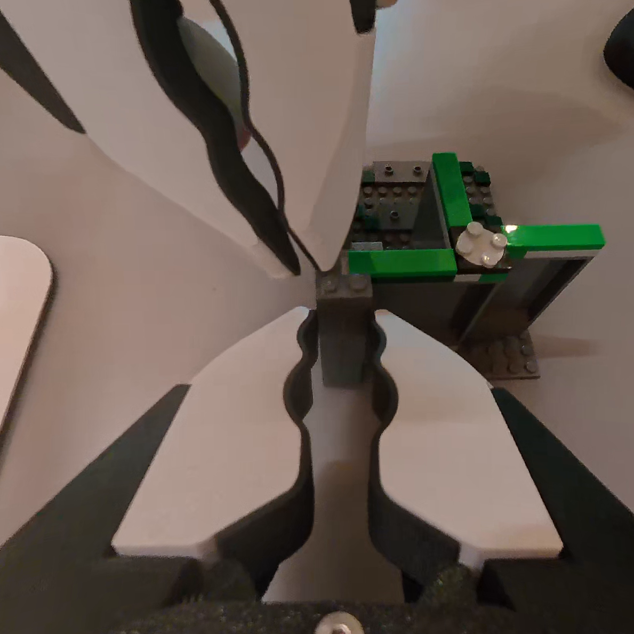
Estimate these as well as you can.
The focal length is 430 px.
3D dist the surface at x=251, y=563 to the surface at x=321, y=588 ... 9.9 cm.
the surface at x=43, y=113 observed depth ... 27.4 cm.
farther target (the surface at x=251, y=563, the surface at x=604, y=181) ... The surface at x=604, y=181.
